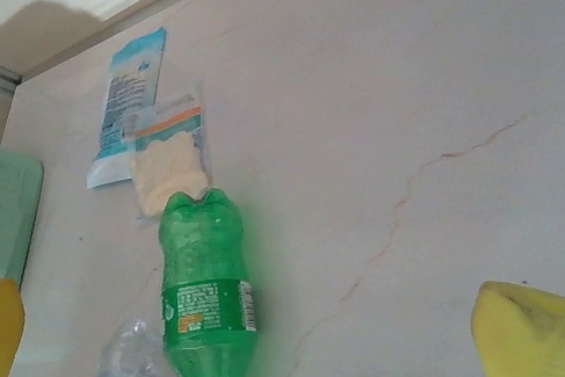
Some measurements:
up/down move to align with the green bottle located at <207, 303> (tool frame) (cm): down 14.3
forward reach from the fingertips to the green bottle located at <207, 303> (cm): 13.6
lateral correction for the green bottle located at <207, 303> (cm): left 2.4
